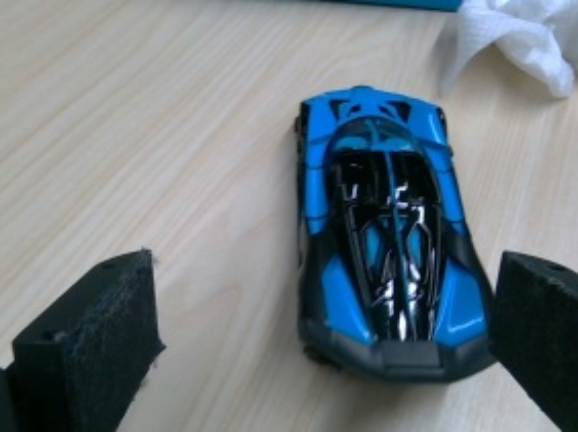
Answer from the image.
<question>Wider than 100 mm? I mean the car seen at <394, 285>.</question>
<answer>no</answer>
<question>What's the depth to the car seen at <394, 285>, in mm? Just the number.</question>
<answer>146</answer>
